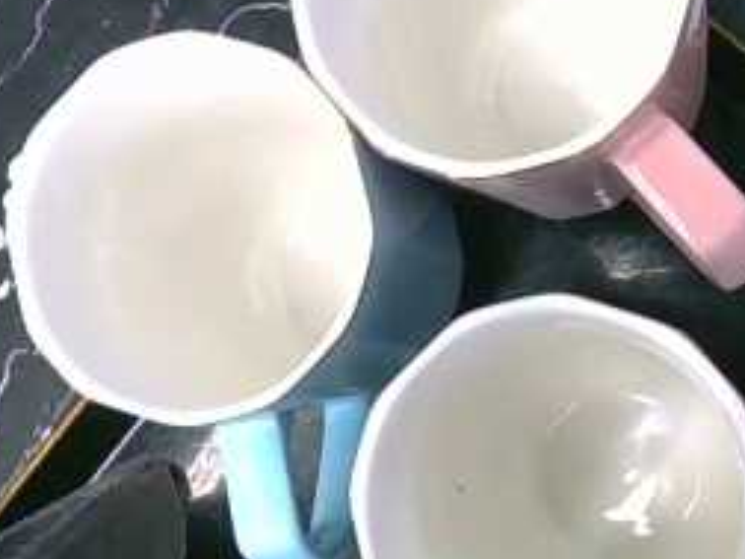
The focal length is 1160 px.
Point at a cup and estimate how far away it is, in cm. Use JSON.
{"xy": [501, 7], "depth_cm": 31.6}
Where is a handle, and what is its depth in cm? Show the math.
Location: (672, 175)
Edge pixels: (662, 229), (723, 173)
Size in the image = sqrt((723 - 662)**2 + (229 - 173)**2) = 83 px
True size ~ 1.6 cm
Distance from the camera = focal length * true size / size in the image = 1160 * 1.6 / 83 = 22.4 cm
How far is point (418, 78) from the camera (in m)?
0.279
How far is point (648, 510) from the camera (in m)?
0.322
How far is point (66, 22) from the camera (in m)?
0.377
